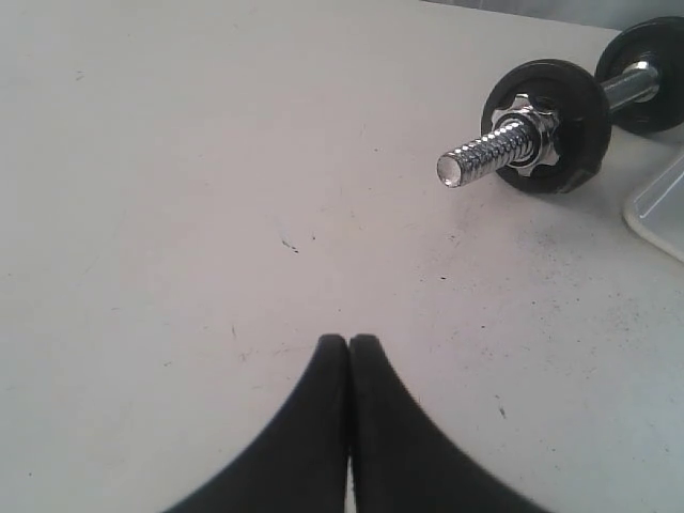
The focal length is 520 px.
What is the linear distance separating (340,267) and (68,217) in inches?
6.33

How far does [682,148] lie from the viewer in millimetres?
464

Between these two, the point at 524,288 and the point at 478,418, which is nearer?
the point at 478,418

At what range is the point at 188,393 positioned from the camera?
0.784 feet

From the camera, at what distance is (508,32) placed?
0.602 meters

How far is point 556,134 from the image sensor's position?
13.57 inches

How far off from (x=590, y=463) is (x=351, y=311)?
131mm

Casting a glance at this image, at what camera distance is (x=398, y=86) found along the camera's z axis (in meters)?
0.479

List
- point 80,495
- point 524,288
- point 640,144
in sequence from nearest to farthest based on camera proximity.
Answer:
point 80,495 < point 524,288 < point 640,144

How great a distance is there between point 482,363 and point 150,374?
0.533 feet

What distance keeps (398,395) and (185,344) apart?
19.1 cm

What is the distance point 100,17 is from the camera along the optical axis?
1.674ft

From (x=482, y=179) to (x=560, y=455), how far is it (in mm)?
209

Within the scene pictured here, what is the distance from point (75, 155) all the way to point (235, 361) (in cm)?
19.6

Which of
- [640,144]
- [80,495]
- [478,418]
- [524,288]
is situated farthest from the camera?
[640,144]

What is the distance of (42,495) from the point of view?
0.202m

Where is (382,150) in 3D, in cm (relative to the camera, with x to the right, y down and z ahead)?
(3.2, -6.3, 40.2)

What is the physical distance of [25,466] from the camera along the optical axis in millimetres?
208

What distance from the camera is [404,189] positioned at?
0.369 metres

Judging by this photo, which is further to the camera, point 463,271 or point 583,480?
point 463,271

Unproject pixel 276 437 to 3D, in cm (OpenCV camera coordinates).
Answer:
(-0.9, 3.0, 7.8)

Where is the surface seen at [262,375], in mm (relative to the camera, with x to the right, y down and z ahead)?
(-37, 68, 250)

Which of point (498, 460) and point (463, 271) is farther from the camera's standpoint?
point (463, 271)
